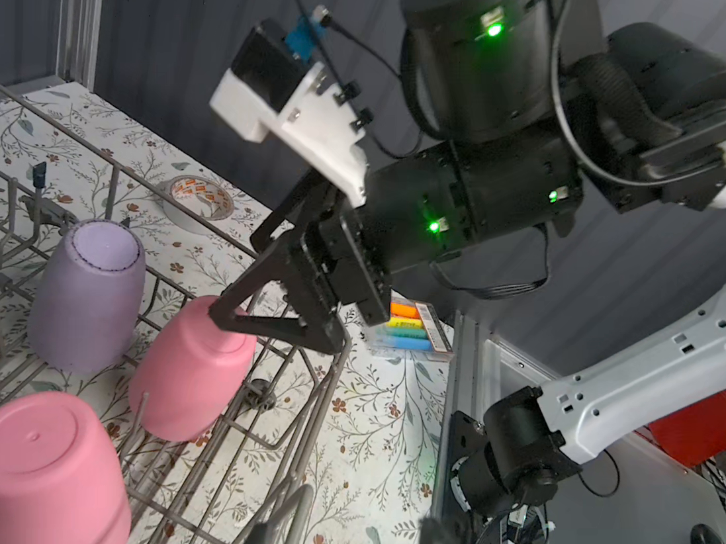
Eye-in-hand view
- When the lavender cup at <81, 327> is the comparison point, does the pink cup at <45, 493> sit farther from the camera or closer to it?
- Closer
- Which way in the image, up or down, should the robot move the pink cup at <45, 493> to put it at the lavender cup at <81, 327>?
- Up
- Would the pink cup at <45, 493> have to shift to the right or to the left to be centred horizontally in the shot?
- Right
